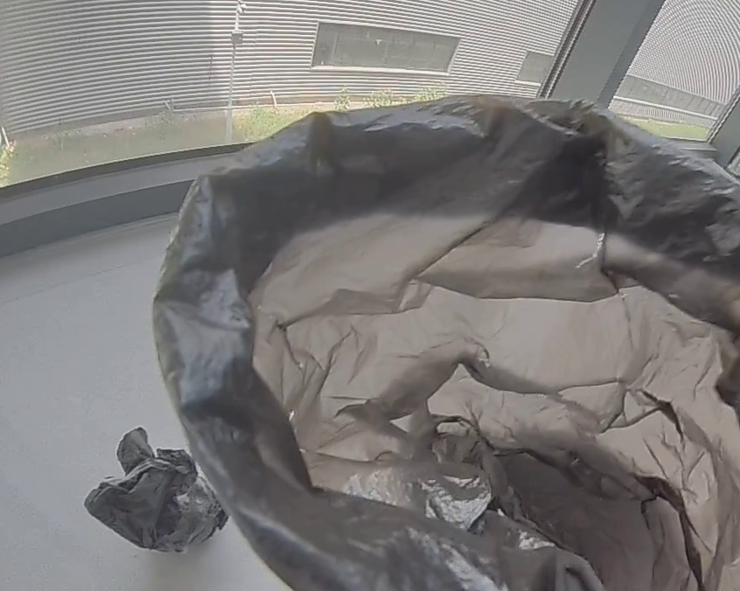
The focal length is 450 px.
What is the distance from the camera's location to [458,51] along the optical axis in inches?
34.56

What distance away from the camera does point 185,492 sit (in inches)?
14.89

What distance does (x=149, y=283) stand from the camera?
2.167 ft

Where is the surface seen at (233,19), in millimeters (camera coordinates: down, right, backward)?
(-415, -232, -664)

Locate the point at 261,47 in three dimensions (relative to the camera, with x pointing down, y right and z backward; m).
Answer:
(-0.397, -0.195, -0.719)

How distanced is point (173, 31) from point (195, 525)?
0.649m

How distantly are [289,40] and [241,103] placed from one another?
0.132 meters

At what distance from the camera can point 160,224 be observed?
0.753 meters

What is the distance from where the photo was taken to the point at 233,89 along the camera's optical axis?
2.469 feet

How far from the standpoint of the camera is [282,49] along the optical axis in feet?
2.414

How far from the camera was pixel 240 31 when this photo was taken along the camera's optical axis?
2.241ft

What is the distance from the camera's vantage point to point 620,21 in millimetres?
775

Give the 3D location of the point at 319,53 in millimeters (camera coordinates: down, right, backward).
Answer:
(-416, -107, -770)

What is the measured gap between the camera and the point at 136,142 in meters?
0.735
